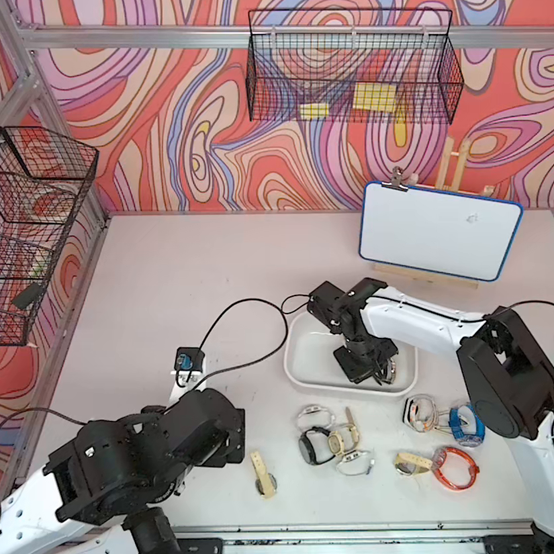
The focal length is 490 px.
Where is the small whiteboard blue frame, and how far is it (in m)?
(389, 219), 1.010 m
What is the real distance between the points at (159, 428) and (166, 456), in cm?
3.1
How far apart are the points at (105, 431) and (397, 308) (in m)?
0.382
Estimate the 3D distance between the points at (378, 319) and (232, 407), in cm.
24.4
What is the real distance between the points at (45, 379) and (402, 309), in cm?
76.7
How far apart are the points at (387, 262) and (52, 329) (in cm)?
74.0
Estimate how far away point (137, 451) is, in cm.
48.4
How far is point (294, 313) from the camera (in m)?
0.945
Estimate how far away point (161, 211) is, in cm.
127.0
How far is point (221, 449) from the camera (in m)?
0.529
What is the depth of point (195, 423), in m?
0.497
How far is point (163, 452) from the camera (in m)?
0.499
